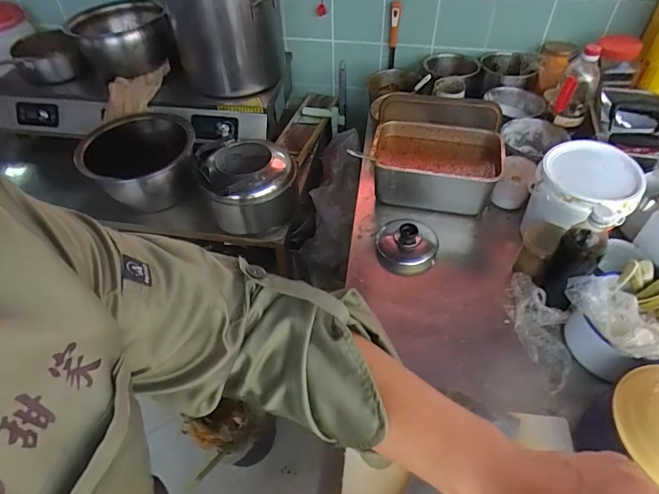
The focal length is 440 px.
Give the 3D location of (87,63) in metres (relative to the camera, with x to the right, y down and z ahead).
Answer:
(-0.673, -0.511, 1.226)

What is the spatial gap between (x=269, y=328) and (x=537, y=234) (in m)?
0.64

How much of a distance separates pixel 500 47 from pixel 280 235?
736mm

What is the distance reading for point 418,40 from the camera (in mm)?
1190

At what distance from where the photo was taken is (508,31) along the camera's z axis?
109.0 centimetres

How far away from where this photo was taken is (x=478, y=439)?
0.29 m

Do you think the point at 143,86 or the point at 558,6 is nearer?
the point at 558,6

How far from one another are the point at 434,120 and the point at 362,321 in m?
0.72

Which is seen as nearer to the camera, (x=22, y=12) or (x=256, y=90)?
(x=256, y=90)

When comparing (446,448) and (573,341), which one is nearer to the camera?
(446,448)

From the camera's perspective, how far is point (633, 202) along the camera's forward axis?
75.7cm

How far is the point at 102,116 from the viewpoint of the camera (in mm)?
1230

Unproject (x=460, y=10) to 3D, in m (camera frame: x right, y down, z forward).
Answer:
(0.313, -0.565, 1.060)

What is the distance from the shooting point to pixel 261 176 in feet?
3.27

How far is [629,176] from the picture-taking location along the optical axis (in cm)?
76.9

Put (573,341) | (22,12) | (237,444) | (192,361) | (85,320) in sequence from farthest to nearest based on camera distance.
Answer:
(22,12) > (237,444) > (573,341) > (192,361) > (85,320)

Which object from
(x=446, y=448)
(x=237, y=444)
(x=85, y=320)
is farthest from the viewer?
(x=237, y=444)

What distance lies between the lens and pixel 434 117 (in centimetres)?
97.1

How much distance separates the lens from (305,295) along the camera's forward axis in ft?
1.15

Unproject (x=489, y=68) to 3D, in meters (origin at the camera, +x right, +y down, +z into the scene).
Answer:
(0.419, -0.467, 1.165)

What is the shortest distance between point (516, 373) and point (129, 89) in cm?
118.8

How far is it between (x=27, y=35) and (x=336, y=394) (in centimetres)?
149.1

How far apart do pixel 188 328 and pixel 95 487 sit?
4.51 inches
